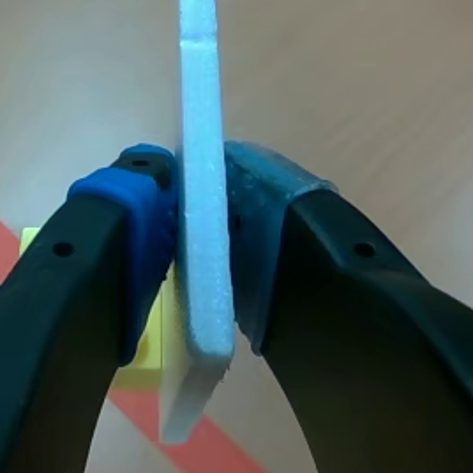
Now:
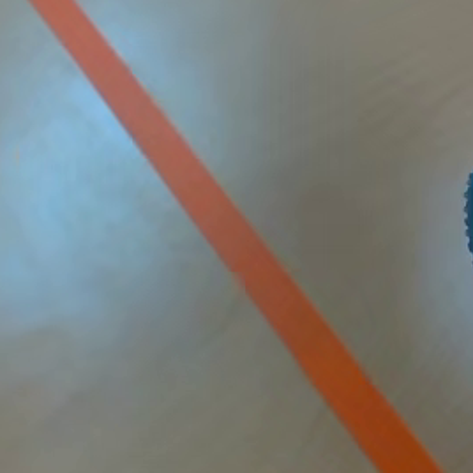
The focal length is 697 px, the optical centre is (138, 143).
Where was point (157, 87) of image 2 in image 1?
hidden
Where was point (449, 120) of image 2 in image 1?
[381, 203]
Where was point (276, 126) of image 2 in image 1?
hidden
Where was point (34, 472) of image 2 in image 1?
out of view
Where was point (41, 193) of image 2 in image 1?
out of view
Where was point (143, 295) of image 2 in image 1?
out of view
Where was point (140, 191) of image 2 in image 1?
hidden
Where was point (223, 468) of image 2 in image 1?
out of view
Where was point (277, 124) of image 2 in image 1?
hidden
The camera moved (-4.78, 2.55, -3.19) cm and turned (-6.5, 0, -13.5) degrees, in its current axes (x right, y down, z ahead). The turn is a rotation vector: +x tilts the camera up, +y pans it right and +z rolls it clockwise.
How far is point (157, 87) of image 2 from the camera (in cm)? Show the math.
Match in image 1: hidden, so can't triangulate
Estimated depth ≈ 30.8 cm
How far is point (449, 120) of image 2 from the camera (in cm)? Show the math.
Match in image 1: (381, 203)
Lens distortion: small
Without the rotation = (381, 203) rotated by (6.5, 0, 13.5) degrees = (368, 179)
Shift in x = 368 - 449 = -81 px
Pixels from centre = 368 - 138 = 230 px
Depth = (focal length * move right - pixels from centre * move ahead) / shift = (697 * (-4.78) - 230 * (-3.19)) / (-81) = (-3331.66 - (-733.7)) / (-81) = -2597.96 / (-81) = 32.1 cm
